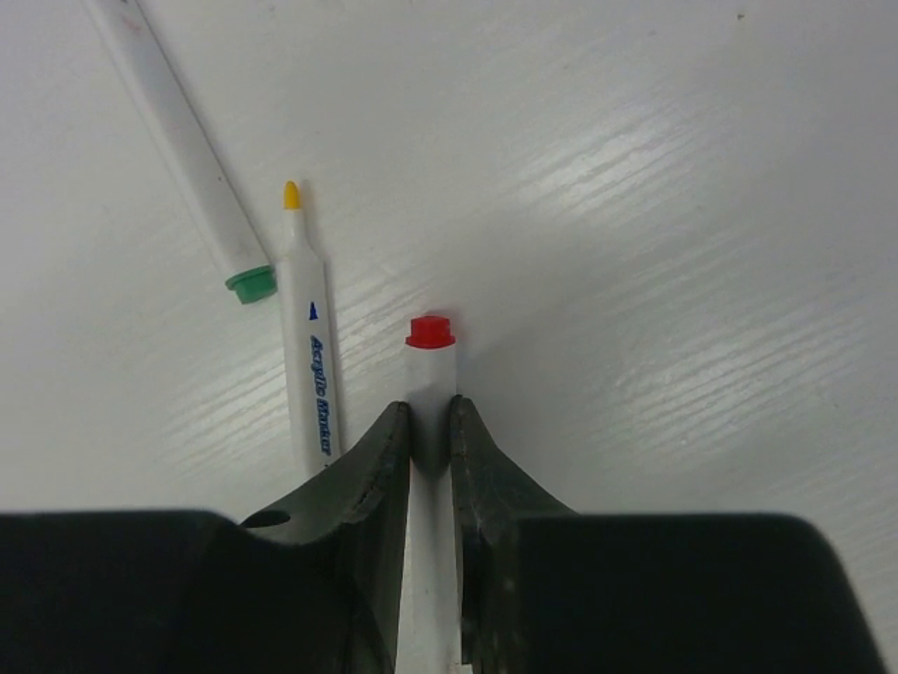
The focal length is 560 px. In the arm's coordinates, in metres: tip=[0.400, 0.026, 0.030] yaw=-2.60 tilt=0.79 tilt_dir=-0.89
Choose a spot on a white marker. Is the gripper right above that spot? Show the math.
White marker: pixel (135, 52)
Spot straight below the gripper: (432, 412)
Error right in the picture ~ -0.077 m
Error up in the picture ~ 0.098 m
Picture right, in the arm's axes = (cos(yaw), sin(yaw)) = (cos(-2.60), sin(-2.60)) = (-0.857, -0.516)
Picture up, in the arm's axes = (-sin(yaw), cos(yaw)) = (0.516, -0.857)
Move = error right * picture right + error up * picture up = -0.077 * (-0.857, -0.516) + 0.098 * (0.516, -0.857) = (0.117, -0.044) m
Goal = tip + move = (0.400, 0.026) + (0.117, -0.044) = (0.517, -0.018) m
Length of the move = sqrt(0.117**2 + (-0.044)**2) = 0.125 m
Lined up (within 0.02 m)? 0.125 >= 0.02, so no
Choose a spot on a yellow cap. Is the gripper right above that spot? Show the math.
Yellow cap: pixel (291, 193)
Spot straight below the gripper: (432, 412)
Error right in the picture ~ -0.035 m
Error up in the picture ~ 0.058 m
Picture right, in the arm's axes = (cos(yaw), sin(yaw)) = (cos(-2.60), sin(-2.60)) = (-0.857, -0.516)
Picture up, in the arm's axes = (-sin(yaw), cos(yaw)) = (0.516, -0.857)
Move = error right * picture right + error up * picture up = -0.035 * (-0.857, -0.516) + 0.058 * (0.516, -0.857) = (0.060, -0.032) m
Goal = tip + move = (0.400, 0.026) + (0.060, -0.032) = (0.460, -0.006) m
Length of the move = sqrt(0.060**2 + (-0.032)**2) = 0.068 m
Lined up (within 0.02 m)? 0.068 >= 0.02, so no
